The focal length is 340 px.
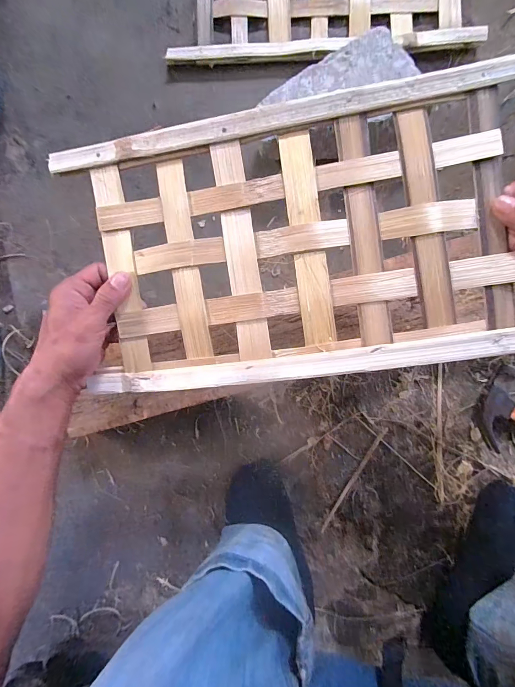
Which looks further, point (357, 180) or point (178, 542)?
point (178, 542)

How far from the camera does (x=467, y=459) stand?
441 millimetres

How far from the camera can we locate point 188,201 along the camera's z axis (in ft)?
1.02

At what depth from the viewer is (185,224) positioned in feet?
1.02

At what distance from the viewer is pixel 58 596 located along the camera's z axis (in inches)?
20.88

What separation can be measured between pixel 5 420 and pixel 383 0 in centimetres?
64.3

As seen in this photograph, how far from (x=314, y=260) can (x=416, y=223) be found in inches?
3.49

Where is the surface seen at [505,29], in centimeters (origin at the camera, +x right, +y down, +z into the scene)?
(32.1, -40.4, 41.1)

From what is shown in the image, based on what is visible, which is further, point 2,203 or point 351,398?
point 2,203

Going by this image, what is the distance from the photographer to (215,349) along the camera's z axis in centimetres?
40.3

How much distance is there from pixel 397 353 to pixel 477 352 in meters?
0.07

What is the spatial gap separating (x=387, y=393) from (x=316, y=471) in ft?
0.48

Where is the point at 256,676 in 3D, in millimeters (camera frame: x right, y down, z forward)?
(1, 231, 243)

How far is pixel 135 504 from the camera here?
51.6 centimetres

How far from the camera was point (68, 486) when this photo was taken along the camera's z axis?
20.82 inches

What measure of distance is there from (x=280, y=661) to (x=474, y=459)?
330mm

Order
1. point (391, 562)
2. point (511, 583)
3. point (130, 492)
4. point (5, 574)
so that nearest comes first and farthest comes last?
point (5, 574) < point (511, 583) < point (391, 562) < point (130, 492)

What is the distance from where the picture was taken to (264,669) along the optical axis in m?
0.26

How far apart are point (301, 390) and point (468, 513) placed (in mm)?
273

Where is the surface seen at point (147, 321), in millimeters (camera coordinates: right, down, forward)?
(-100, -21, 327)

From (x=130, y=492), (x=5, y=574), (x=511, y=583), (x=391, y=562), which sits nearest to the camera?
(x=5, y=574)

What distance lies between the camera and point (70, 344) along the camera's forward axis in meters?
0.31

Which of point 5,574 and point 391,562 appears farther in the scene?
point 391,562
